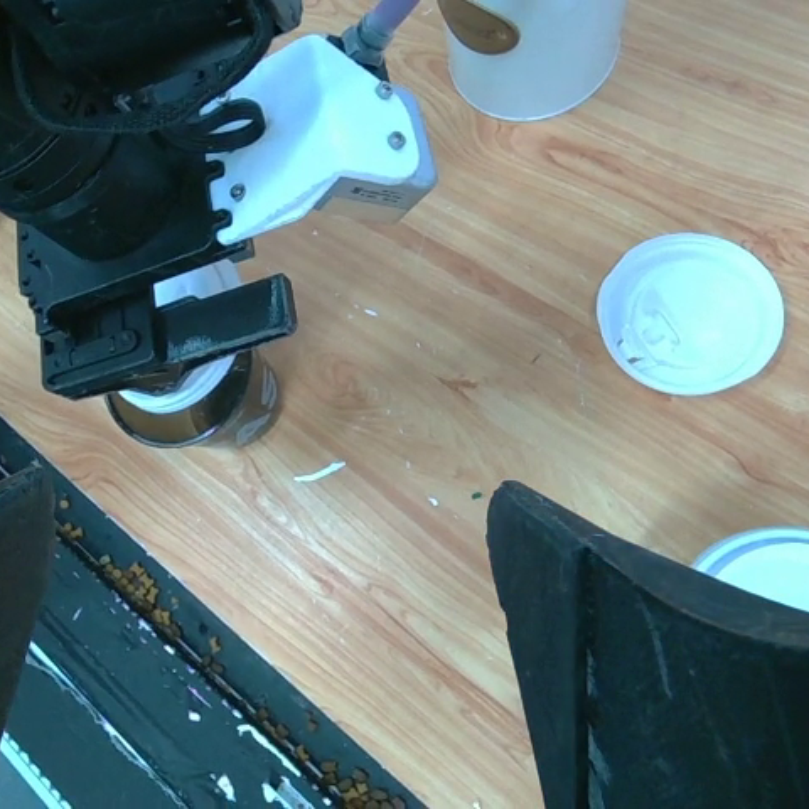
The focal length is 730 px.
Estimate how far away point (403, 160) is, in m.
0.233
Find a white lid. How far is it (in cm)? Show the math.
Pixel: (690, 295)
Edge pixels: (690, 235), (690, 395)
Size in the image = 395 − 235 = 160 px
True size ≈ 9.1 cm
Depth = focal length × true size ÷ size in the image = 730 × 9.1 ÷ 160 = 41.5 cm
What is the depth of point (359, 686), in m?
0.417
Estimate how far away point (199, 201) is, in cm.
24.8
